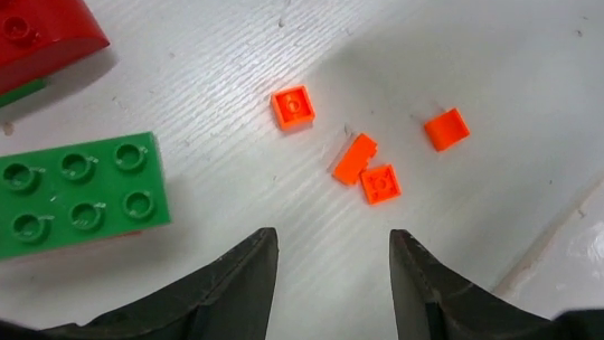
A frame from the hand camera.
### How far is the red curved brick at 40,28 in front of your fingers, counting only the gripper's forward direction?
6.6 cm

### How far left/right must the TCP travel to sit in line with the green brick at 79,192?
8.2 cm left

### side-to-side offset of the red curved brick at 40,28 from fingertips
11.0 cm left

### How far ahead of the fingertips is the green brick at 79,192, measured along the gripper's pointing direction?
0.5 cm

